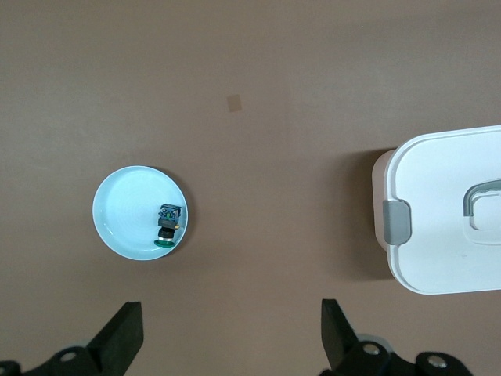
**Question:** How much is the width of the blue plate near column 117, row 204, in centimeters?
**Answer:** 18.7

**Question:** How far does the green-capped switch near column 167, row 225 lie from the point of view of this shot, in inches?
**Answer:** 22.3

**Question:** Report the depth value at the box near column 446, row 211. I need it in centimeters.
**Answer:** 42.8

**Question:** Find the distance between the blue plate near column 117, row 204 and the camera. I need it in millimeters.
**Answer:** 592

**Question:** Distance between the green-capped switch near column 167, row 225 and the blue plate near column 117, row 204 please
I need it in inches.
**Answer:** 4.5

